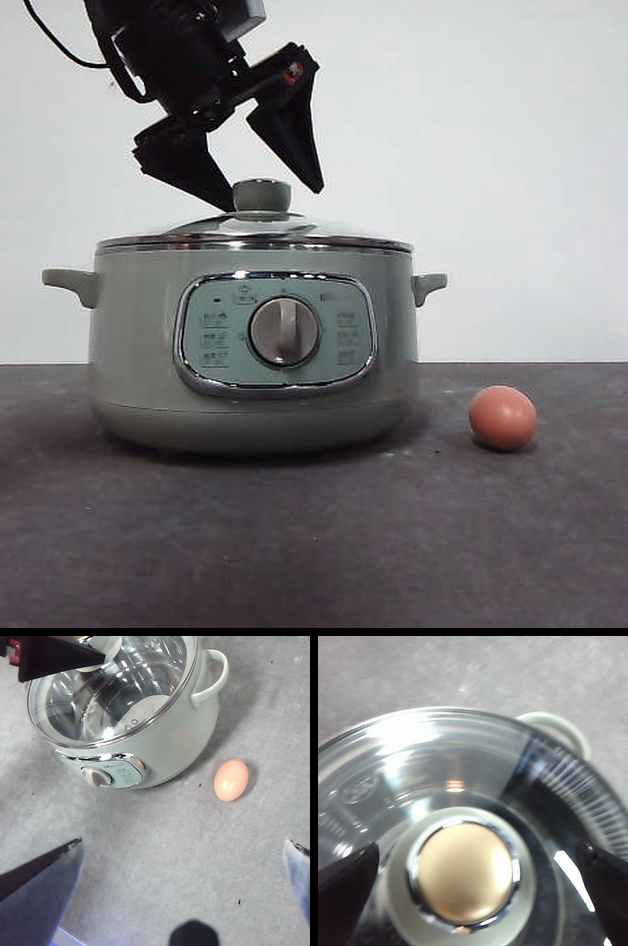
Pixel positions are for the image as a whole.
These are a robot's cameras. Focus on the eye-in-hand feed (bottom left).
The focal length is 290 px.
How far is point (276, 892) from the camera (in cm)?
33.7
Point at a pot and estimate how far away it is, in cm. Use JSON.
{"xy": [166, 733], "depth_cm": 33.8}
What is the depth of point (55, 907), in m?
0.101
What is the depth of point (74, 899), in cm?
40.6
